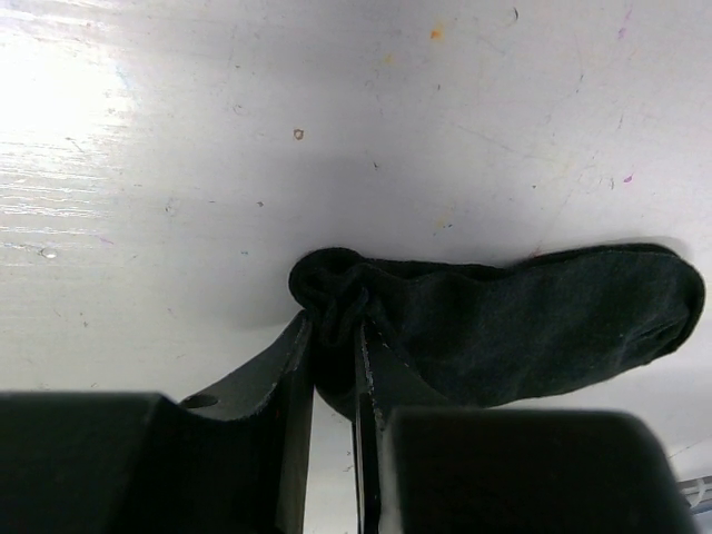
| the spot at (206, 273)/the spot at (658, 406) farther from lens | The spot at (658, 406). |
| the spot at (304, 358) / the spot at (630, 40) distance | 12.9 centimetres. |
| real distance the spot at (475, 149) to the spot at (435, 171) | 1.4 centimetres. |
